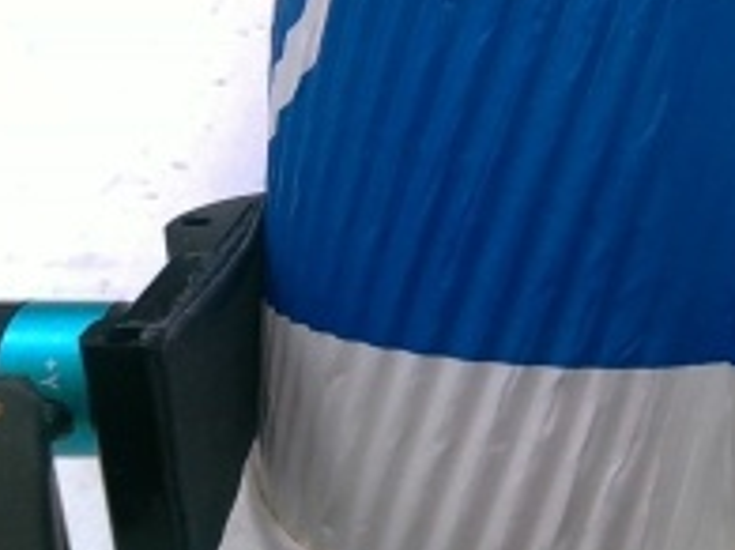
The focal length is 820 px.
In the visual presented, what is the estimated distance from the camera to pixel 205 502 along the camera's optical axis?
0.277ft

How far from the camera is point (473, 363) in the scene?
76 millimetres

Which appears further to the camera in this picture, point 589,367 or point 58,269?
point 58,269

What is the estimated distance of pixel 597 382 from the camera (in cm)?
7.4

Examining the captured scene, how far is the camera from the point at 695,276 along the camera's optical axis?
0.07 meters

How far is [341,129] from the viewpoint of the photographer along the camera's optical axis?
0.08 metres

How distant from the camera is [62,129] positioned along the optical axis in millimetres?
297

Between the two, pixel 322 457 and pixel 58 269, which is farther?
pixel 58 269

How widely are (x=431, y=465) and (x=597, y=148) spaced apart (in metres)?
0.03

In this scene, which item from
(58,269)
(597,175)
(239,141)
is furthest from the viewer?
(239,141)

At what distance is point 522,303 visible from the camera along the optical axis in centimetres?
7.5

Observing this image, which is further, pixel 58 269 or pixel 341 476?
pixel 58 269

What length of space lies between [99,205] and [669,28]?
0.23 m

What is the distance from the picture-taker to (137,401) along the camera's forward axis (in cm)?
7.5

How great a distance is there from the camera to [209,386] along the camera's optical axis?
83 mm

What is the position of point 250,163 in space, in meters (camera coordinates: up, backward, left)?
(0.037, -0.277, 0.038)

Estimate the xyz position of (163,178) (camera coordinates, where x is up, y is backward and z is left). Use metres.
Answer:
(0.032, -0.277, 0.066)

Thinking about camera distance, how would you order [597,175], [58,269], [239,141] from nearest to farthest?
[597,175], [58,269], [239,141]

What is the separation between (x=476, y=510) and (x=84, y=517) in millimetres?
161

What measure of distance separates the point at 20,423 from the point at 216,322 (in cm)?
2.1

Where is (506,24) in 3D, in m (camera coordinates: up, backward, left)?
(0.022, -0.070, -0.012)

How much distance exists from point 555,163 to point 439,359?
0.070 ft

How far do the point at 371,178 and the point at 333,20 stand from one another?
1.5cm
